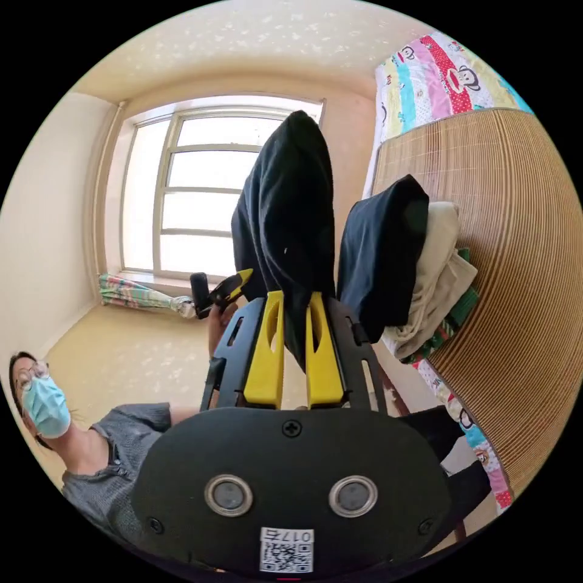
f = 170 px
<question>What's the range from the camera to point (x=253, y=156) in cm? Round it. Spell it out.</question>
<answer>one hundred eighteen centimetres</answer>
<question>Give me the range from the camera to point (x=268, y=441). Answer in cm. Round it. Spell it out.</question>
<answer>four centimetres</answer>
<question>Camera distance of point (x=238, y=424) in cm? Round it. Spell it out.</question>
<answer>four centimetres</answer>
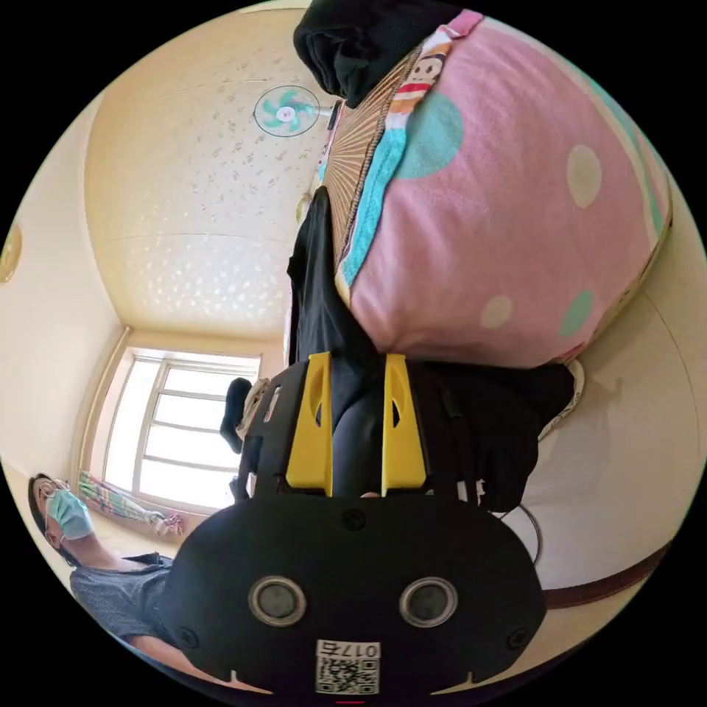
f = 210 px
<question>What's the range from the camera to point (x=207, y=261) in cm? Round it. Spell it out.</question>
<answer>one hundred forty-eight centimetres</answer>
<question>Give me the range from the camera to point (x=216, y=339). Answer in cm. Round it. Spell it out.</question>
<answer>two hundred twenty centimetres</answer>
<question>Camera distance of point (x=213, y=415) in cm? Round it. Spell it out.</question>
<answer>one hundred ninety-one centimetres</answer>
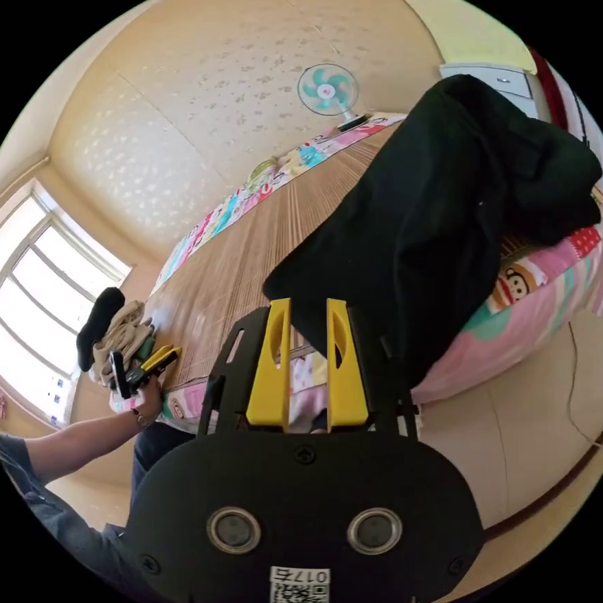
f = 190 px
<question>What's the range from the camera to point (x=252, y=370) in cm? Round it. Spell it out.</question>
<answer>seven centimetres</answer>
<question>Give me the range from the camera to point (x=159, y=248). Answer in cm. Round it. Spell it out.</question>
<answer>one hundred seventy-six centimetres</answer>
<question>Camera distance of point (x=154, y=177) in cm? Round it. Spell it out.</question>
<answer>one hundred twenty-one centimetres</answer>
